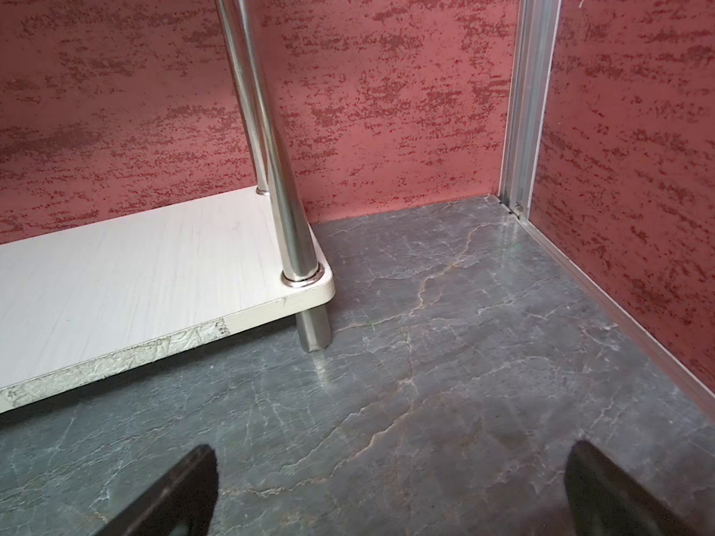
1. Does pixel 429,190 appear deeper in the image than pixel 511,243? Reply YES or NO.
YES
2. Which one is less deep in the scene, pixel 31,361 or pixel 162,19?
Pixel 31,361 is the nearer one.
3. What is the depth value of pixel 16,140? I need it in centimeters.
Maybe 40.2cm.
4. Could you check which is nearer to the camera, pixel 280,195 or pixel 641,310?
The closer one is pixel 280,195.
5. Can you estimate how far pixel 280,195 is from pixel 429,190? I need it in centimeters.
approx 31.7cm
